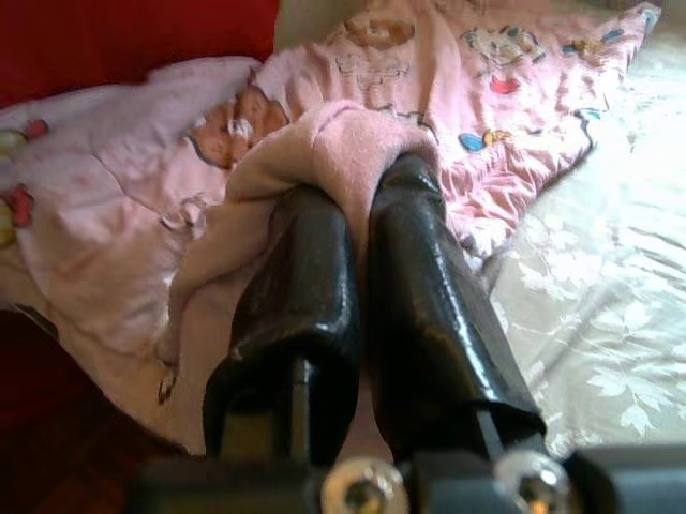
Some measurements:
Which object lies further away from the lens, the spot at pixel (373, 28) or the spot at pixel (525, 253)?
the spot at pixel (373, 28)
Quick one: depth of the spot at pixel (482, 69), in cm?
89 centimeters
How much distance separates the camera from the spot at pixel (586, 32), in cm?
104 centimeters
Which has the larger distance to the camera, the spot at pixel (668, 142) or the spot at pixel (224, 441)?
the spot at pixel (668, 142)
I'd like to know the distance between the spot at pixel (57, 115) and the spot at pixel (668, 142). Report lengths in cm.
102 centimeters
i need the depth for the spot at pixel (57, 115)
Report lengths in cm.
58 centimeters
